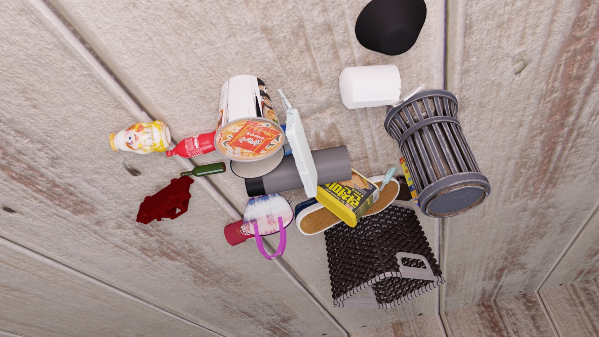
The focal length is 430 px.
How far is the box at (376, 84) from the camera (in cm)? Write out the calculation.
Opposite edges: (339, 90), (424, 84)
Physical span parallel to the image plane: about 16.0 cm
Apparent span = sqrt((424 - 339)^2 + (90 - 84)^2) = 85 px
Distance = focal length * physical span / apparent span = 430 * 16.0 / 85 = 80.9 cm
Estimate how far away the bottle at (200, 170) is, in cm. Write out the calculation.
Opposite edges: (180, 174), (225, 166)
Physical span parallel to the image plane: about 10.5 cm
Apparent span = sqrt((225 - 180)^2 + (174 - 166)^2) = 46 px
Distance = focal length * physical span / apparent span = 430 * 10.5 / 46 = 98.2 cm
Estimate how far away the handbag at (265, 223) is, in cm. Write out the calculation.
Opposite edges: (269, 193), (269, 259)
Physical span parallel to the image plane: about 17.1 cm
Apparent span = 259 - 193 = 66 px
Distance = focal length * physical span / apparent span = 430 * 17.1 / 66 = 111.4 cm
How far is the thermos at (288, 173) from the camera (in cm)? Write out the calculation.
Opposite edges: (244, 181), (351, 162)
Physical span parallel to the image plane: about 25.1 cm
Apparent span = sqrt((351 - 244)^2 + (181 - 162)^2) = 109 px
Distance = focal length * physical span / apparent span = 430 * 25.1 / 109 = 99.0 cm
